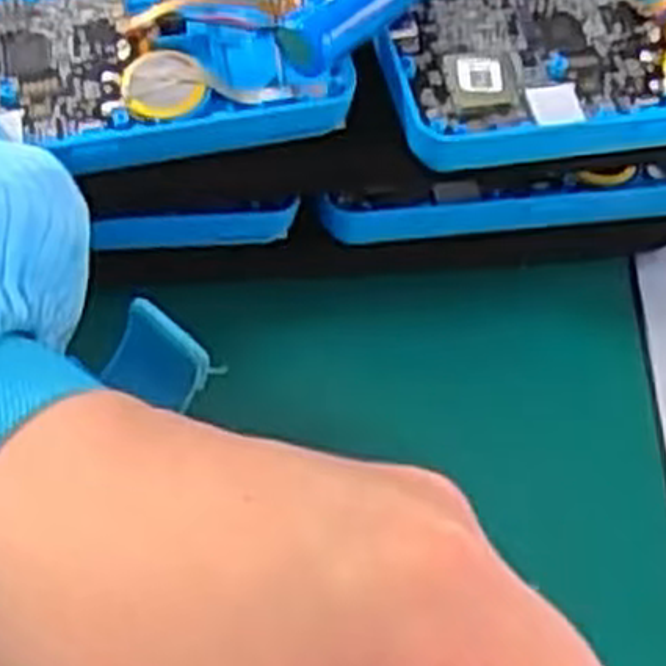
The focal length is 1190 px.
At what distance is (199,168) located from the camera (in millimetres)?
282

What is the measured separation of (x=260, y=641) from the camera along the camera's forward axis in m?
0.169

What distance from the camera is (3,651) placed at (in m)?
0.177

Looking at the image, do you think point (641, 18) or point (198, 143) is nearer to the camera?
point (198, 143)

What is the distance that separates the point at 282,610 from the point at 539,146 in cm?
14.8

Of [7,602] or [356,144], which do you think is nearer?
[7,602]

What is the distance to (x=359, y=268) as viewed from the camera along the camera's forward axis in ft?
1.047

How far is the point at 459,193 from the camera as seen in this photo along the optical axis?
302mm

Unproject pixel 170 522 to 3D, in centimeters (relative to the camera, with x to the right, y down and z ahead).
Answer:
(-2.4, 2.7, 17.4)

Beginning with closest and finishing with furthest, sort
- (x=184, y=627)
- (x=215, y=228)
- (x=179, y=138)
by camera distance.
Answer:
(x=184, y=627)
(x=179, y=138)
(x=215, y=228)

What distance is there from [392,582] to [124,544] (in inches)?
1.49

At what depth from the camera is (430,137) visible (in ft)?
0.896

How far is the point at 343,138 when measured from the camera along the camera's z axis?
28.4 cm

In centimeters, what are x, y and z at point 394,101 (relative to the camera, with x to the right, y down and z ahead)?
(1.4, -5.4, 27.7)

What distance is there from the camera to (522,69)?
289 mm

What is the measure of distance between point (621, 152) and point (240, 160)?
9.2 centimetres

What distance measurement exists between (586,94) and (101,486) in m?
0.170

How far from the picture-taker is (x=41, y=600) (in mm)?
172

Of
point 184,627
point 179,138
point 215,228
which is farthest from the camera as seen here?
point 215,228

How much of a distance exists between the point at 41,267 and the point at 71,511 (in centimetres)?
5.0

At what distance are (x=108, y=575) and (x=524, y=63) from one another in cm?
17.5

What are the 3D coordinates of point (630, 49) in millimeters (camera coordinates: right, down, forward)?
(73, -70, 296)

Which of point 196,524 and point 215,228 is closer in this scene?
point 196,524
